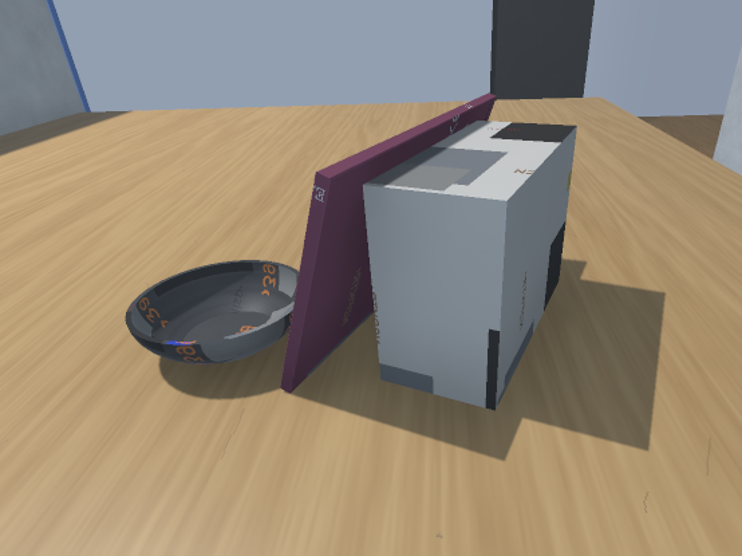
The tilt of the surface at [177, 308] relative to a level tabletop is 47 degrees.
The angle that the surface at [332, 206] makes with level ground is 71 degrees.
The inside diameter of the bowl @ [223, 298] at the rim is 0.081 m.
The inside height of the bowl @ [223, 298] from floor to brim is 0.023 m.
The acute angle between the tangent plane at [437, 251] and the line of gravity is 0 degrees.
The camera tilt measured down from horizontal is 27 degrees.
